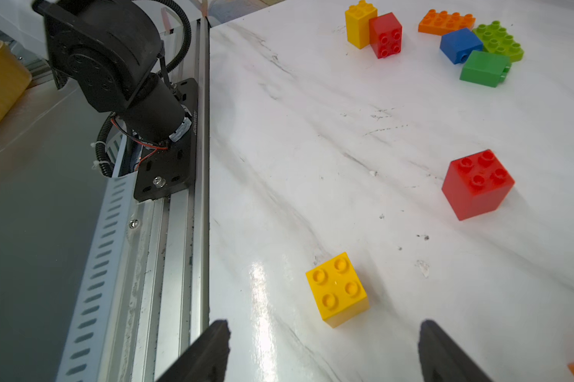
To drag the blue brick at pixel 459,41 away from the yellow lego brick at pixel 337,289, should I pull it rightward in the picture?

yes

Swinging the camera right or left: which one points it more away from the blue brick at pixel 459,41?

left

